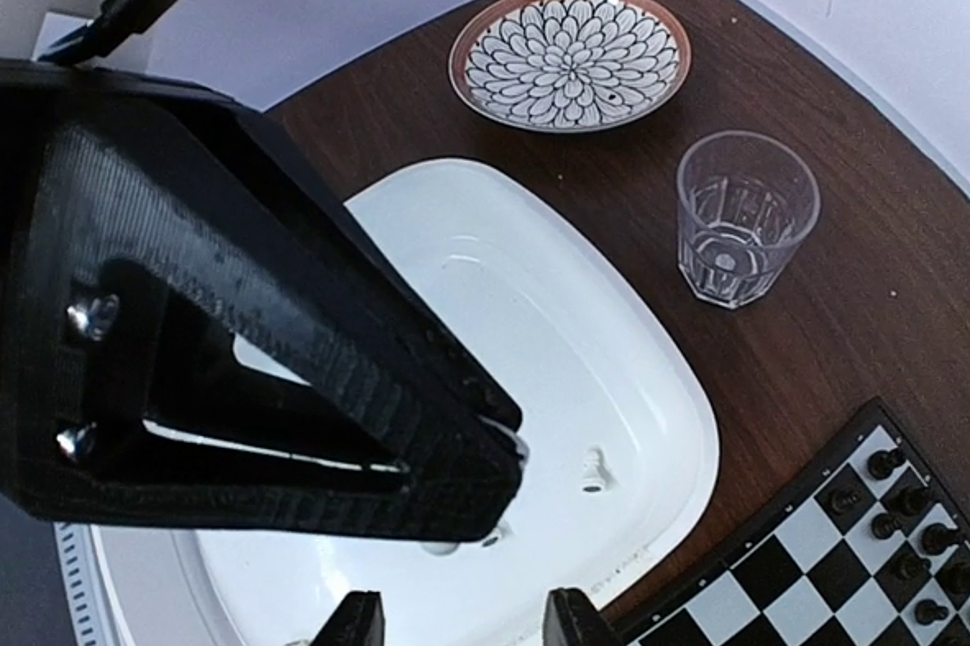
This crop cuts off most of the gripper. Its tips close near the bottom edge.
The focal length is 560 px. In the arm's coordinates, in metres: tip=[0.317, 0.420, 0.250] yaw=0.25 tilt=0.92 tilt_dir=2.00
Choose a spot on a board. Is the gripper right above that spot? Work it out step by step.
Board: at (801, 618)
Going straight down, the gripper lands at: (558, 595)
Offset right in the image ≈ 0.138 m
Offset up in the image ≈ -0.033 m
Image right, in the arm's axes = (cos(yaw), sin(yaw)) = (cos(0.25), sin(0.25)) = (0.969, 0.247)
Image up, in the arm's axes = (-sin(yaw), cos(yaw)) = (-0.247, 0.969)
Move = offset right * image right + offset up * image up = 0.138 * (0.969, 0.247) + (-0.033) * (-0.247, 0.969) = (0.142, 0.002) m
Goal = tip + move = (0.317, 0.420) + (0.142, 0.002) = (0.459, 0.422) m
Length of the move = sqrt(0.142^2 + 0.002^2) = 0.142 m
Lined up (within 0.02 m)? 0.142 >= 0.02, so no
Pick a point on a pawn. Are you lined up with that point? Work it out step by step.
Pawn: at (882, 463)
Going straight down, the gripper lands at: (558, 595)
Offset right in the image ≈ 0.202 m
Offset up in the image ≈ 0.046 m
Image right, in the arm's axes = (cos(yaw), sin(yaw)) = (cos(0.25), sin(0.25)) = (0.969, 0.247)
Image up, in the arm's axes = (-sin(yaw), cos(yaw)) = (-0.247, 0.969)
Move = offset right * image right + offset up * image up = 0.202 * (0.969, 0.247) + 0.046 * (-0.247, 0.969) = (0.184, 0.094) m
Goal = tip + move = (0.317, 0.420) + (0.184, 0.094) = (0.501, 0.514) m
Length of the move = sqrt(0.184^2 + 0.094^2) = 0.207 m
Lined up (within 0.02 m)? 0.207 >= 0.02, so no
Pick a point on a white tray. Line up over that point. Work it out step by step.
White tray: at (214, 607)
Going straight down, the gripper lands at: (558, 595)
Offset right in the image ≈ -0.234 m
Offset up in the image ≈ -0.016 m
Image right, in the arm's axes = (cos(yaw), sin(yaw)) = (cos(0.25), sin(0.25)) = (0.969, 0.247)
Image up, in the arm's axes = (-sin(yaw), cos(yaw)) = (-0.247, 0.969)
Move = offset right * image right + offset up * image up = -0.234 * (0.969, 0.247) + (-0.016) * (-0.247, 0.969) = (-0.223, -0.073) m
Goal = tip + move = (0.317, 0.420) + (-0.223, -0.073) = (0.094, 0.347) m
Length of the move = sqrt((-0.223)^2 + (-0.073)^2) = 0.235 m
Lined up already (within 0.02 m)? 0.235 >= 0.02, so no
